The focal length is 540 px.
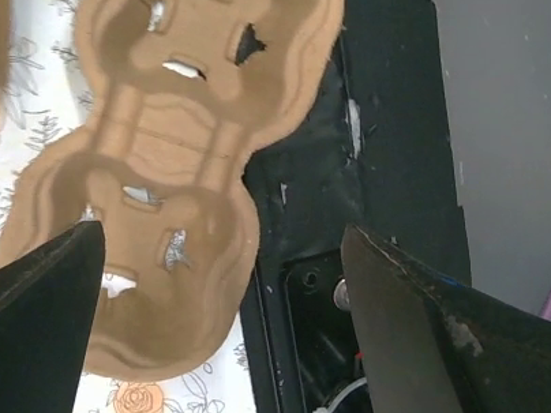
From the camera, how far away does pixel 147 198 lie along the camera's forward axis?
0.263m

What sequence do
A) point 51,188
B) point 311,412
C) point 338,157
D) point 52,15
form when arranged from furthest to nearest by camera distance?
point 311,412 > point 338,157 > point 52,15 > point 51,188

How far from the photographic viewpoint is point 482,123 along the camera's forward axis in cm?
31.1

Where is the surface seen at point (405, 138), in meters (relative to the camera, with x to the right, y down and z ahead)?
(0.071, -0.038, 0.298)

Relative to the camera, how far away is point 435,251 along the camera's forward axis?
31.8 cm

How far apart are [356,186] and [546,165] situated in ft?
0.397

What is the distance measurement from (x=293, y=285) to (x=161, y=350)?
0.276 ft

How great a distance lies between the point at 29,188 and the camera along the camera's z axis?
20.7cm

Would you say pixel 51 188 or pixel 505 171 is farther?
pixel 505 171

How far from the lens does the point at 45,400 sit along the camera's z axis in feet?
0.326

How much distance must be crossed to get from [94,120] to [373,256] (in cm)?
13.9

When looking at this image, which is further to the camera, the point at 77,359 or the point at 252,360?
the point at 252,360

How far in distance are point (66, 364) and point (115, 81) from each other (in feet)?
0.444

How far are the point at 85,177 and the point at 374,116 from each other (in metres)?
0.153

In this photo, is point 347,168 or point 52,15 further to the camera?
point 347,168

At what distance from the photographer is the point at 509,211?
1.075ft

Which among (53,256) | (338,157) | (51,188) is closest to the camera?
(53,256)

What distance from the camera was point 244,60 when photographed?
0.867 ft

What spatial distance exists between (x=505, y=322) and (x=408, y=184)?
0.224 meters

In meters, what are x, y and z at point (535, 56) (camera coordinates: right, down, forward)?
(0.148, -0.086, 0.313)

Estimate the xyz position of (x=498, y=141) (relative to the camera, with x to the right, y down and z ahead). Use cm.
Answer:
(12.7, -3.8, 31.6)

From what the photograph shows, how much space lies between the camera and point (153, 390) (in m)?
0.285

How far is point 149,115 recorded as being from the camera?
0.719 feet
